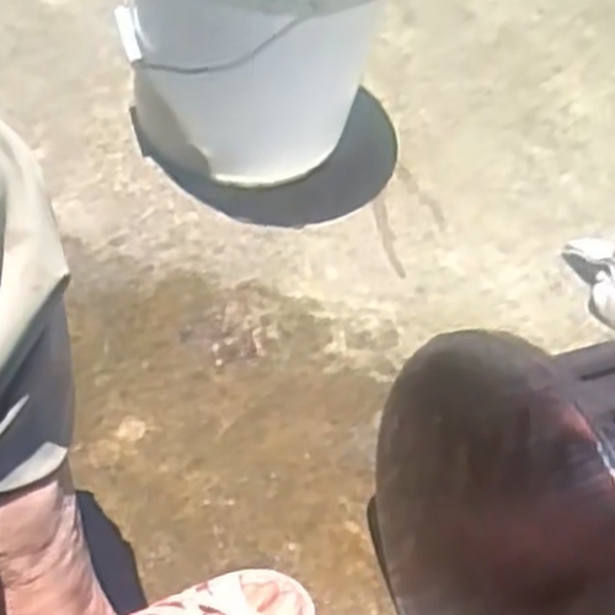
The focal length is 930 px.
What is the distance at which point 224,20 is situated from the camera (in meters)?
0.86

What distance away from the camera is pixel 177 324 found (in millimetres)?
886

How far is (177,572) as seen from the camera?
73.8cm

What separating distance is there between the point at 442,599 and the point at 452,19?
0.78 m

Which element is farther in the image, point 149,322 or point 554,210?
point 554,210

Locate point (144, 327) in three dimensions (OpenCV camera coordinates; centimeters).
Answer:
(-15.5, 1.9, 87.7)

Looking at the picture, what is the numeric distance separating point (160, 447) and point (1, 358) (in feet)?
1.23

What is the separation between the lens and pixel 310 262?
38.30 inches

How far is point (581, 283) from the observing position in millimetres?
1006

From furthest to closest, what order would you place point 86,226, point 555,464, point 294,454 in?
point 86,226 → point 294,454 → point 555,464

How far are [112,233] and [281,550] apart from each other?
37.7cm

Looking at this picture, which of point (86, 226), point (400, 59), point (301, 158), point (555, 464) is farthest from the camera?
point (400, 59)

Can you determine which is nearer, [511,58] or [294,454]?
[294,454]

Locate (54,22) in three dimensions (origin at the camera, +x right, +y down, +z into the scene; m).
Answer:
(-0.303, -0.336, 1.134)

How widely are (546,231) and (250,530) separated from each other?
0.48 meters

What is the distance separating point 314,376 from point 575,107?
0.51 metres

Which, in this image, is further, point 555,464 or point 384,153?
point 384,153

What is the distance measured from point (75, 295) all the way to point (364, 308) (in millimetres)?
282

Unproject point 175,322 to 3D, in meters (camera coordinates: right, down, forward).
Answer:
(-0.127, 0.015, 0.888)

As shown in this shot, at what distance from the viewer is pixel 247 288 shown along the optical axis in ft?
3.05

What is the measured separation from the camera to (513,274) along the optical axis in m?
0.99

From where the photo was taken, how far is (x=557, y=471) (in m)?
0.52

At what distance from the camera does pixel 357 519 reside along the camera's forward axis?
80.1cm
